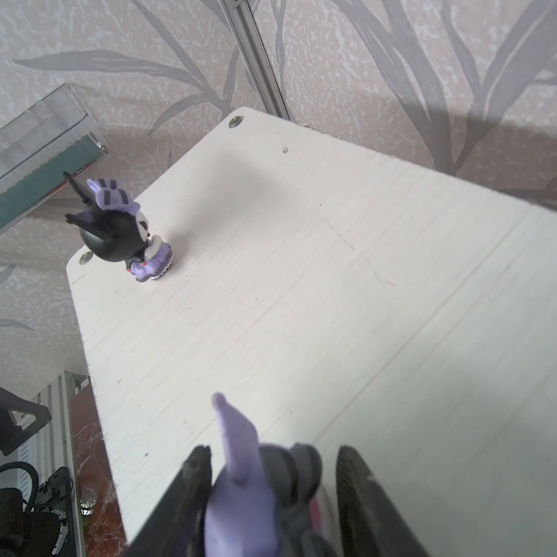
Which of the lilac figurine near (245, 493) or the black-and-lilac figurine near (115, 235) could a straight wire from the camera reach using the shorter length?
The lilac figurine
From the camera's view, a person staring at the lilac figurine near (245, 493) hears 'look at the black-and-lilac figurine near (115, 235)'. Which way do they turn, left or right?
Left
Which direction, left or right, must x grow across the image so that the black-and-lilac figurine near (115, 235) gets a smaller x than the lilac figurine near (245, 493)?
Right
